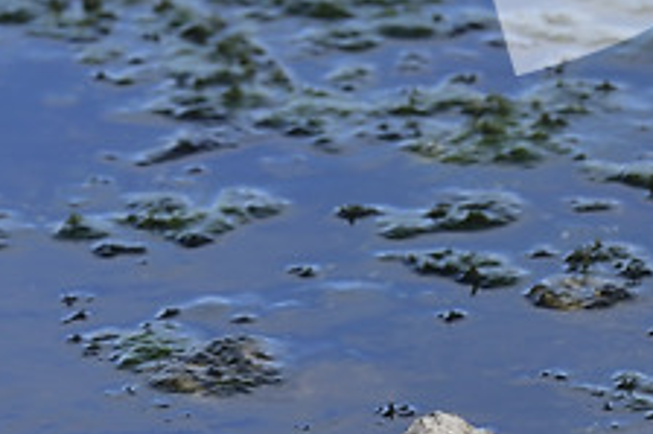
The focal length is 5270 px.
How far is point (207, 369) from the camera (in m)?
13.27
